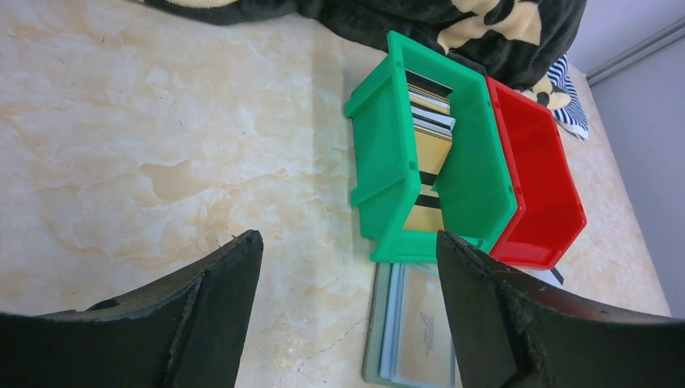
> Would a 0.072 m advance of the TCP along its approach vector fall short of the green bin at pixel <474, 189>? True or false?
True
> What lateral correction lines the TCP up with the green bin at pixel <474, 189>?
Approximately 11.7 cm to the right.
